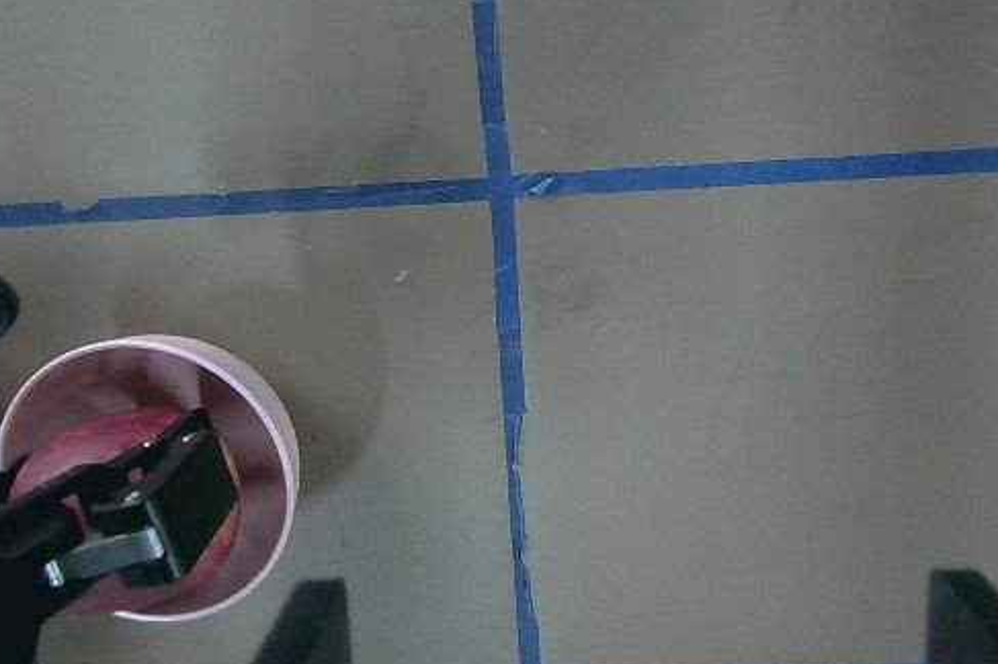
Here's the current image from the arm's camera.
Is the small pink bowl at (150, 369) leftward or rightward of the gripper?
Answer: Left
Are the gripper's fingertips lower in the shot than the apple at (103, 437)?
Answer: Yes
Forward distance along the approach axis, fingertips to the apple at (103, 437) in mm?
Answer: About 192 millimeters
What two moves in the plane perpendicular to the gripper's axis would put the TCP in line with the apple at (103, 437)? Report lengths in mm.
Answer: Left 186 millimeters, down 31 millimeters
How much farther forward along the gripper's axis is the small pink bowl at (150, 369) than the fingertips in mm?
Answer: About 234 millimeters
